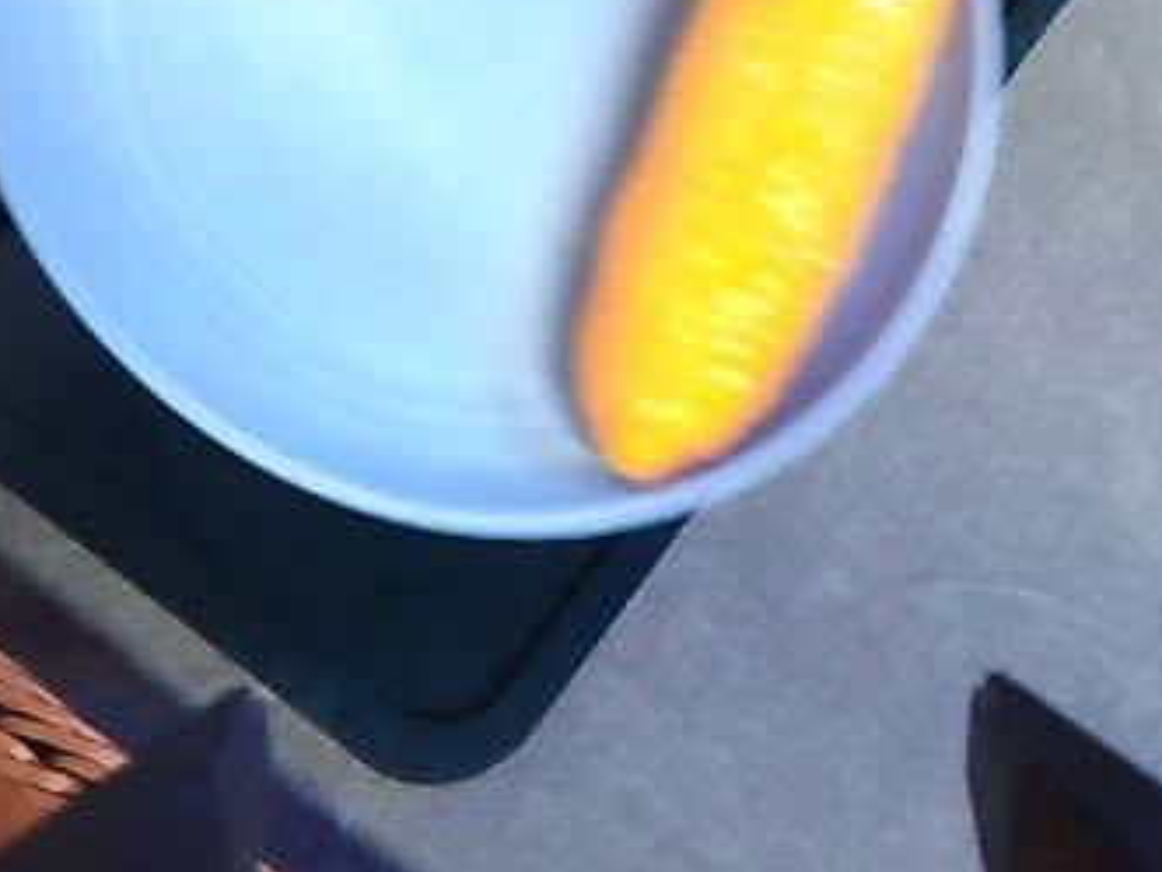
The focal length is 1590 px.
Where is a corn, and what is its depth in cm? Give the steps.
Position in the image: (750, 194)
Endpoints: (656, 104), (880, 201)
Size in the image = sqrt((880 - 656)**2 + (201 - 104)**2) = 244 px
Physical size ~ 5.2 cm
Distance = focal length * physical size / size in the image = 1590 * 5.2 / 244 = 33.9 cm
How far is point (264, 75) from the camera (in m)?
0.34
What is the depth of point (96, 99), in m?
0.33
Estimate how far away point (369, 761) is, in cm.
33.0
